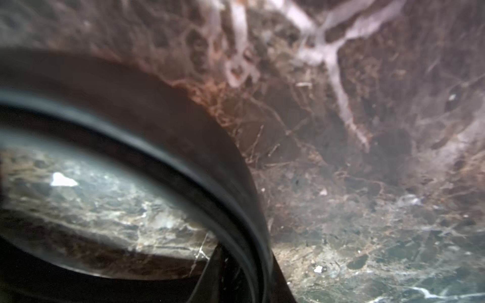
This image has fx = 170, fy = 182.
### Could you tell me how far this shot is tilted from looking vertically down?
30°

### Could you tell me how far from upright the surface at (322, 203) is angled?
90°

